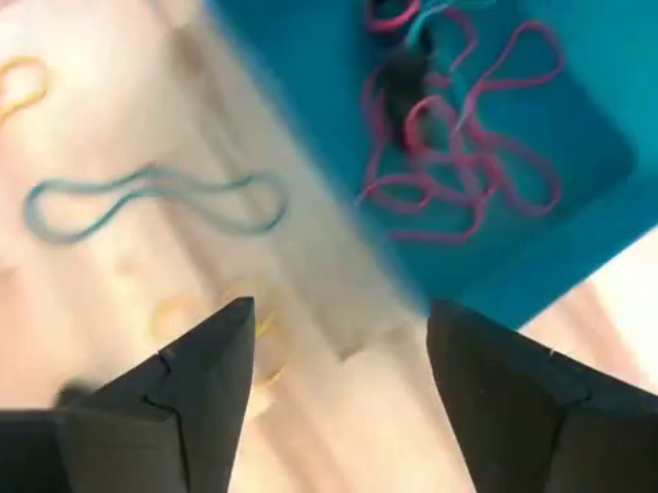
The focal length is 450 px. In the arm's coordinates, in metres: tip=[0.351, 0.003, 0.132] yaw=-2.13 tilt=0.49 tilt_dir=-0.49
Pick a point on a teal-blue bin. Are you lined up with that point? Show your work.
Teal-blue bin: at (634, 122)
Where the gripper would land: (336, 312)
Error right in the image ≈ 0.175 m
Error up in the image ≈ 0.110 m
Image right, in the arm's axes = (cos(yaw), sin(yaw)) = (cos(-2.13), sin(-2.13)) = (-0.531, -0.848)
Image up, in the arm's axes = (-sin(yaw), cos(yaw)) = (0.848, -0.531)
Move = error right · image right + error up · image up = 0.175 · (-0.531, -0.848) + 0.110 · (0.848, -0.531) = (0.000, -0.207) m
New position = tip + move = (0.351, 0.003) + (0.000, -0.207) = (0.351, -0.204) m
Length of the move = √(0.000² + (-0.207)²) = 0.207 m
Lined up (within 0.02 m)? 0.207 ≥ 0.02, so no
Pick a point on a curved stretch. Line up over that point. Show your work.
Curved stretch: at (170, 184)
Where the gripper would land: (336, 312)
Error right in the image ≈ -0.096 m
Error up in the image ≈ 0.074 m
Image right, in the arm's axes = (cos(yaw), sin(yaw)) = (cos(-2.13), sin(-2.13)) = (-0.531, -0.848)
Image up, in the arm's axes = (-sin(yaw), cos(yaw)) = (0.848, -0.531)
Move = error right · image right + error up · image up = -0.096 · (-0.531, -0.848) + 0.074 · (0.848, -0.531) = (0.114, 0.042) m
New position = tip + move = (0.351, 0.003) + (0.114, 0.042) = (0.465, 0.045) m
Length of the move = √(0.114² + 0.042²) = 0.121 m
Lined up to begin with (within 0.02 m)? 0.121 ≥ 0.02, so no
